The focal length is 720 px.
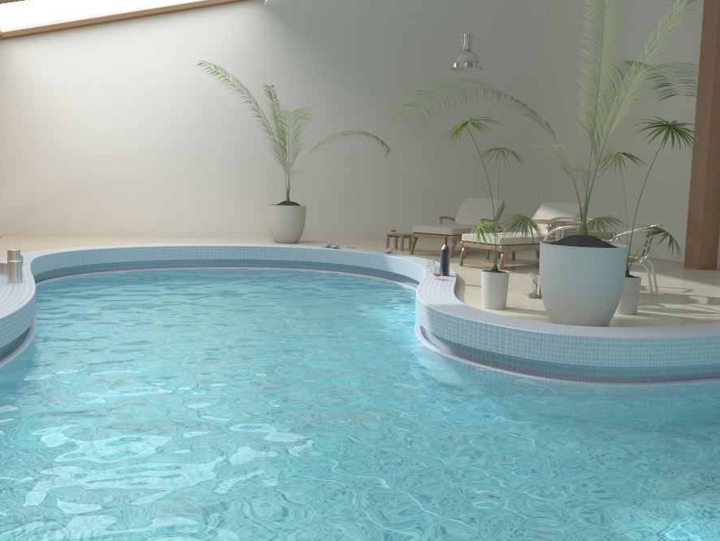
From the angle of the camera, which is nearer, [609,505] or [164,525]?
[164,525]

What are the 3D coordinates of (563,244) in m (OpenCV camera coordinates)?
(1.56, -0.20, 5.47)

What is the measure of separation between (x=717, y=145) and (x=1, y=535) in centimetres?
978

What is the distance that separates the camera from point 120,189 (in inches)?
489

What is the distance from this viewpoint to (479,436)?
3828 mm

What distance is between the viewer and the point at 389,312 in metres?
7.38

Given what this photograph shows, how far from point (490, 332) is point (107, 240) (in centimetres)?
845

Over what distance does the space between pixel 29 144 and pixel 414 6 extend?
23.9ft

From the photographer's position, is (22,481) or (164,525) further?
(22,481)

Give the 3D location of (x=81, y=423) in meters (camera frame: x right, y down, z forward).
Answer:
(-1.49, 0.82, 3.88)

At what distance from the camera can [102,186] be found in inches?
485

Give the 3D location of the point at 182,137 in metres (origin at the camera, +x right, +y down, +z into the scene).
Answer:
(-3.12, -2.33, 12.58)

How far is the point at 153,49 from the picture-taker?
12.3 m

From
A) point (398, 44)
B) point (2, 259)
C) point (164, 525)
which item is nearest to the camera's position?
point (164, 525)

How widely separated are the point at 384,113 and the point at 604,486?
11.0m

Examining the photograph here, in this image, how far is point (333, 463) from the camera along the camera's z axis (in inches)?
134

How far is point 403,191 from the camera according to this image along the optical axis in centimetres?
1380

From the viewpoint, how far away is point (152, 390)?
4.50m

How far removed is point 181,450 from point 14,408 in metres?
1.22

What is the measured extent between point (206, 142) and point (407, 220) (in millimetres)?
4046

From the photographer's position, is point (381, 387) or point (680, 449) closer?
point (680, 449)

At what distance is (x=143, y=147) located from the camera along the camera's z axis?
40.8 feet

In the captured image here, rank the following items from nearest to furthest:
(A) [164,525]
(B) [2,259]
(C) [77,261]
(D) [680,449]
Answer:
(A) [164,525], (D) [680,449], (B) [2,259], (C) [77,261]
